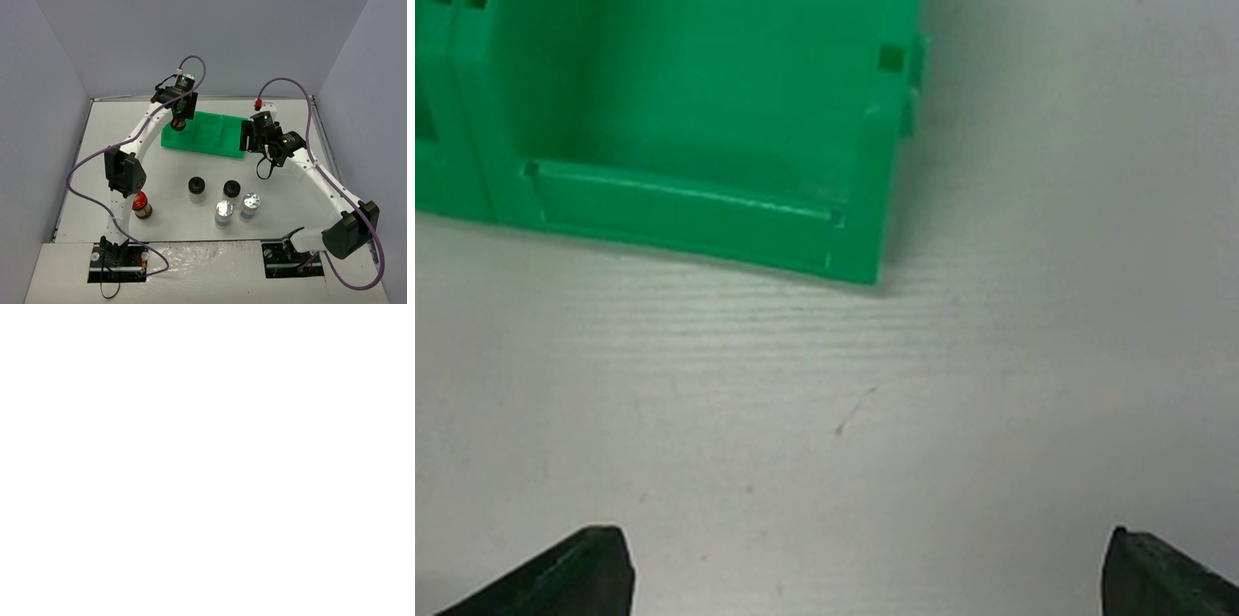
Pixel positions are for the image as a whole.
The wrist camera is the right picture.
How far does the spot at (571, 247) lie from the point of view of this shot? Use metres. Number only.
0.364
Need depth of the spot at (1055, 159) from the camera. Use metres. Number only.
0.350
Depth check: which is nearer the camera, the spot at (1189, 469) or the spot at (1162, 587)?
spot at (1162, 587)
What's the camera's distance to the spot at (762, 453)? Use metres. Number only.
0.353
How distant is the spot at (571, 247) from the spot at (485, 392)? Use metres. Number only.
0.058
